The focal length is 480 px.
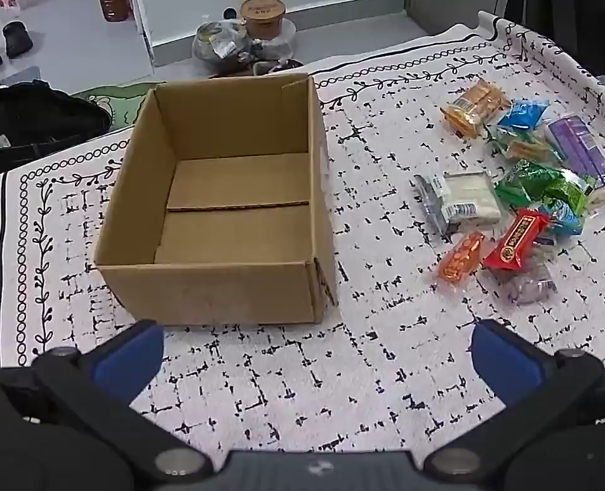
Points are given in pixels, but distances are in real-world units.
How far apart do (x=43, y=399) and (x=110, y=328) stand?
31.3 centimetres

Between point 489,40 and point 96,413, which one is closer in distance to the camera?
point 96,413

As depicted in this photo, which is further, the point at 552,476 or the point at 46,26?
the point at 46,26

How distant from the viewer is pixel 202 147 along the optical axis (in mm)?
468

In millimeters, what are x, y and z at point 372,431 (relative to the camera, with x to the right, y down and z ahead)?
(48, 131, 312)

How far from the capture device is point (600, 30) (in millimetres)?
463

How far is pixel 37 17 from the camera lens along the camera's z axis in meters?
1.709

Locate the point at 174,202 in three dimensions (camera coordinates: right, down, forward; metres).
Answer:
(-0.125, -0.041, 0.448)

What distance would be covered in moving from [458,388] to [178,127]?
0.348 m

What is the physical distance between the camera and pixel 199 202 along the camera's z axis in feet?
1.467

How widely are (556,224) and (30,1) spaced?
7.907 ft

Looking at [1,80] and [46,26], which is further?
[46,26]

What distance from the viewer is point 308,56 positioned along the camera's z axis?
1.406 meters

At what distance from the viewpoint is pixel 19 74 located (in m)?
1.431

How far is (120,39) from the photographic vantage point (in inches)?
59.37

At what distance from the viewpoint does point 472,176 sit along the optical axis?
0.426 metres

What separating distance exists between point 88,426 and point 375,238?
0.365 meters
